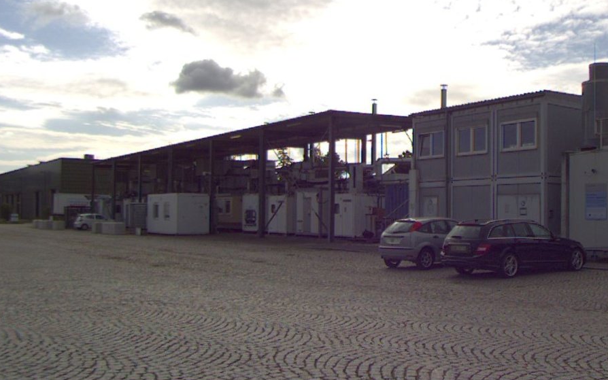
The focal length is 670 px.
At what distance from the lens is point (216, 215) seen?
53372 mm

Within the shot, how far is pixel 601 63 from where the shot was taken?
2236 centimetres

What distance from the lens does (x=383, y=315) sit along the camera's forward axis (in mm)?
8861

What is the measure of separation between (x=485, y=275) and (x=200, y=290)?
7082 mm

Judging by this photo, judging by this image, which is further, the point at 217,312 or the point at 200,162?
the point at 200,162

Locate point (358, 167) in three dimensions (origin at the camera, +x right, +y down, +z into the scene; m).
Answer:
(3.18, -1.23, 38.49)

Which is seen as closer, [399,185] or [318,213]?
[399,185]

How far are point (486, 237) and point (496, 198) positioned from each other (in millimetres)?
9536

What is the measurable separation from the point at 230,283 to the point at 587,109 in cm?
1479

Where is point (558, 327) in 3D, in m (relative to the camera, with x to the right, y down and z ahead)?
(3.18, 1.65, 8.05)

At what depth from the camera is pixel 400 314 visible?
8951 millimetres

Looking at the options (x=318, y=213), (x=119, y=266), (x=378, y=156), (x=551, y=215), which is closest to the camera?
(x=119, y=266)

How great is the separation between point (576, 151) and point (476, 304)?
1383 cm

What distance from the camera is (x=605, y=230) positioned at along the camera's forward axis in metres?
21.3

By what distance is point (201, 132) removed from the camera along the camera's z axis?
168 feet

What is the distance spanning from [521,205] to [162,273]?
1395 cm

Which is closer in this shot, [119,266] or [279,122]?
[119,266]

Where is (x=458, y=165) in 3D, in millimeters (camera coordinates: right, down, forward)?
(6407, -983, 27113)

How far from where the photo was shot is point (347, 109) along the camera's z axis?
38.5 m

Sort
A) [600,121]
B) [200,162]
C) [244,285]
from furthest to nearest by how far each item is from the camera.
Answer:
[200,162], [600,121], [244,285]

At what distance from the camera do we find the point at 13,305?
9813 millimetres

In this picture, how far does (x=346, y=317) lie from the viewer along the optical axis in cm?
891

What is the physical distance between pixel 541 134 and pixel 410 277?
34.0 ft
